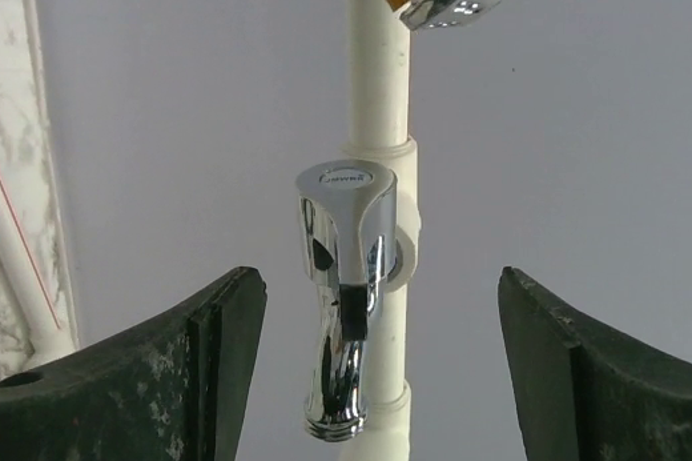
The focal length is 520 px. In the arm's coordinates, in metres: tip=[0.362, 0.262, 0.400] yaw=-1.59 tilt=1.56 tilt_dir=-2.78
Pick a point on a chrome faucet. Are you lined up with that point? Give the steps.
Chrome faucet: pixel (340, 325)
Spot straight below the gripper: (375, 277)
Error right in the image: about -0.008 m
Error up in the image: about 0.011 m, ignoring height (the point only appears below the landing spot because of the viewpoint)
Image right, in the arm's axes = (cos(yaw), sin(yaw)) = (cos(-1.59), sin(-1.59)) = (-0.019, -1.000)
Image up, in the arm's axes = (-sin(yaw), cos(yaw)) = (1.000, -0.019)
Move = error right * image right + error up * image up = -0.008 * (-0.019, -1.000) + 0.011 * (1.000, -0.019) = (0.011, 0.008) m
Goal = tip + move = (0.362, 0.262) + (0.011, 0.008) = (0.373, 0.270) m
Length of the move = sqrt(0.011^2 + 0.008^2) = 0.014 m
Lined up (within 0.02 m)? 0.014 < 0.02, so yes
